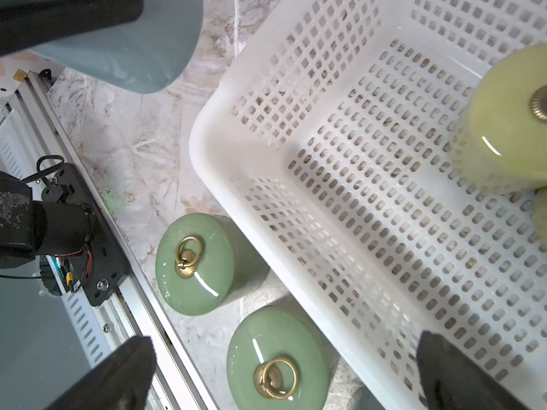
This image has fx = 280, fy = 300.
does the point at [439, 327] sit closer to the lens than the point at [54, 312] does
Return a boolean.

True

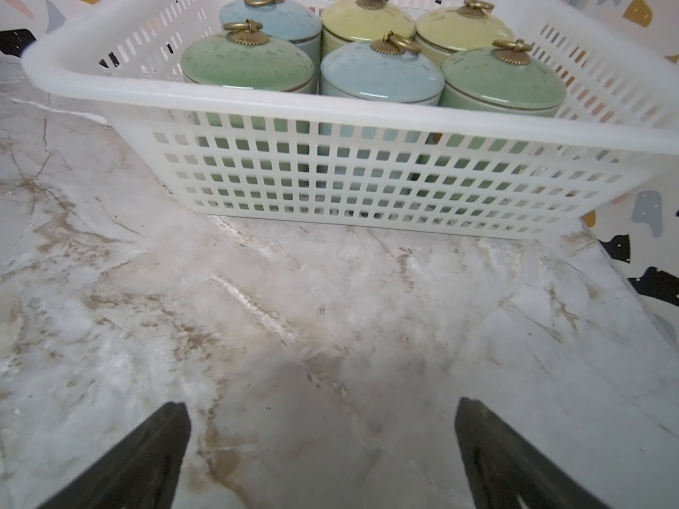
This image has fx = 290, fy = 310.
does the point at [250, 490] sit closer to the lens than the point at [51, 334] does
Return a boolean.

True

